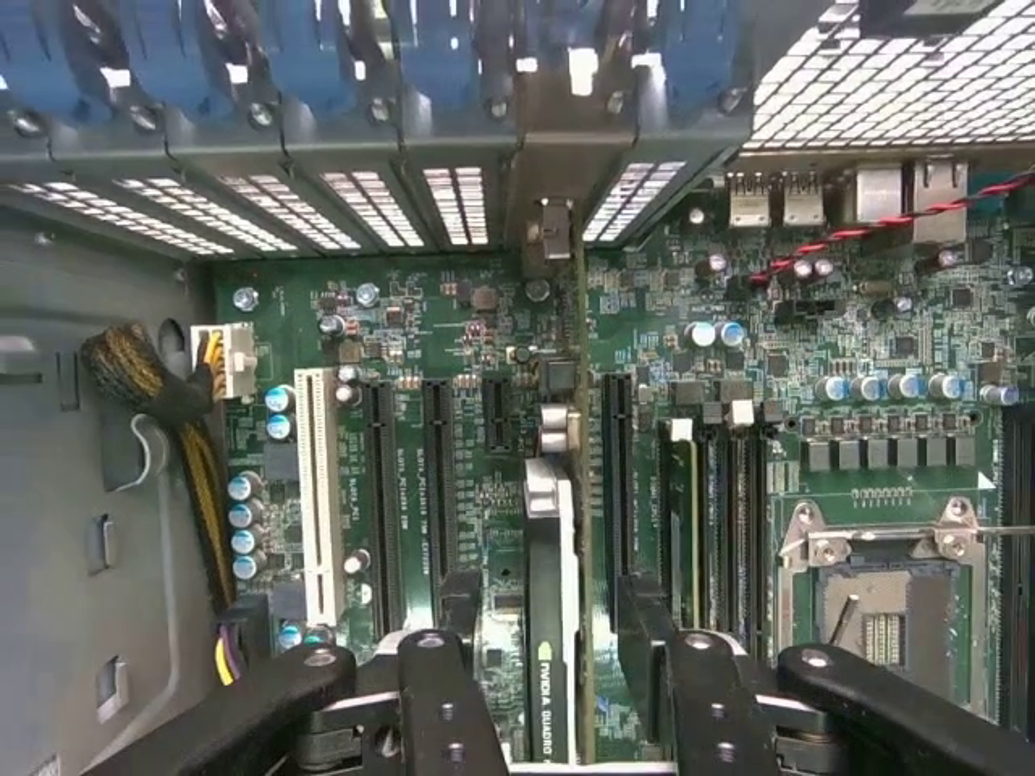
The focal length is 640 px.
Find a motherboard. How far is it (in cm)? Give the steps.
Pixel: (778, 445)
Edge pixels: (234, 506), (1004, 455)
Apparent size = √((1004 − 234)² + (506 − 455)²) = 772 px
Actual size ≈ 27.1 cm
Distance from the camera = focal length × actual size ÷ apparent size = 640 × 27.1 ÷ 772 = 22.5 cm
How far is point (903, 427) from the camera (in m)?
0.22
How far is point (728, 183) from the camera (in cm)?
20.4
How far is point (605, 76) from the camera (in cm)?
11.0
